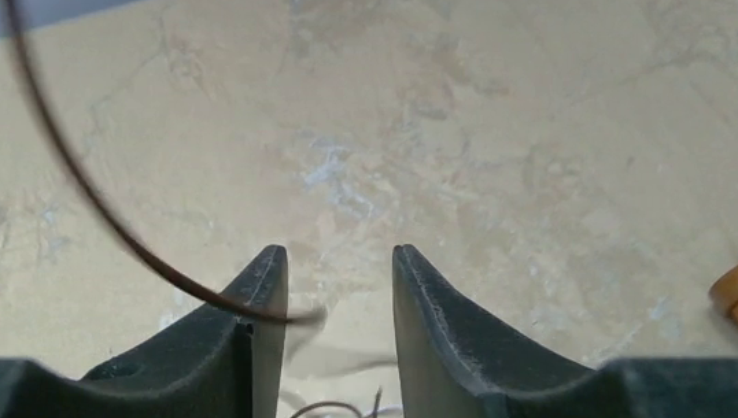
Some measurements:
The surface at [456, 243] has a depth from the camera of 307 mm.
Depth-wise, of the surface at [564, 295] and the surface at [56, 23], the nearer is the surface at [564, 295].
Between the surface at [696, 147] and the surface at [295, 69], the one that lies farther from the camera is the surface at [295, 69].
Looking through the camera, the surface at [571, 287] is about 288 mm away.
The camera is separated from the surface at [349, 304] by 290 mm.
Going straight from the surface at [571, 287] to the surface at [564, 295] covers 6 mm.
